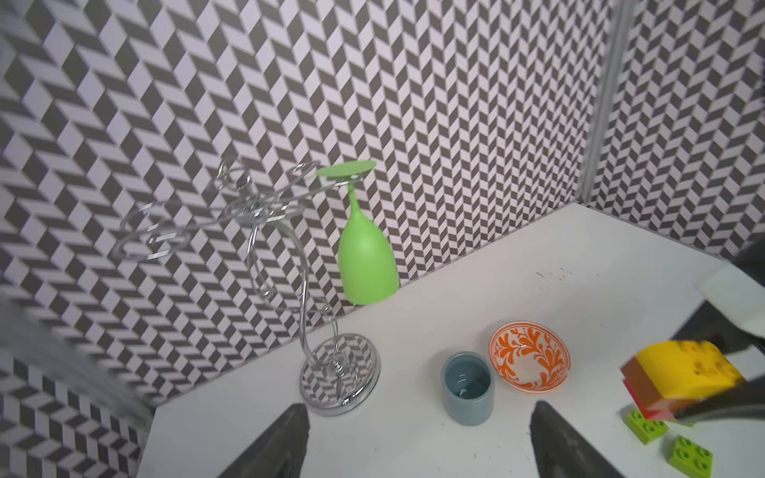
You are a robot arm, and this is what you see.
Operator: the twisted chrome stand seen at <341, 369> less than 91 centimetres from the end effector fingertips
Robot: Yes.
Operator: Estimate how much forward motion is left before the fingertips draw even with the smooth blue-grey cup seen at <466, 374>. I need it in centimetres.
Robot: The along-axis distance from the fingertips to the smooth blue-grey cup seen at <466, 374> works out to 23.6 centimetres.
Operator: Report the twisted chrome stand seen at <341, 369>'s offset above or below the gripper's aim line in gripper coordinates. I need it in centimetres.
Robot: For the arm to point straight at the twisted chrome stand seen at <341, 369>, its up/down shift in the tool frame is 29.5 centimetres down.
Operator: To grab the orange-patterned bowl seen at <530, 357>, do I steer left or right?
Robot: Relative to the gripper, the orange-patterned bowl seen at <530, 357> is on the right.
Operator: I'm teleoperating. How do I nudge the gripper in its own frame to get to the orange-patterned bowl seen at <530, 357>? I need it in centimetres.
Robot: The fingertips will meet the orange-patterned bowl seen at <530, 357> after a gripper-frame move of 20.2 centimetres to the right, 24.7 centimetres down and 26.1 centimetres forward.
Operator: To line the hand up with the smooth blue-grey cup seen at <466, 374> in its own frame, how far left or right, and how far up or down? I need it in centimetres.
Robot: Aligning the claw with the smooth blue-grey cup seen at <466, 374> in gripper coordinates takes 9.3 centimetres to the right and 25.4 centimetres down.
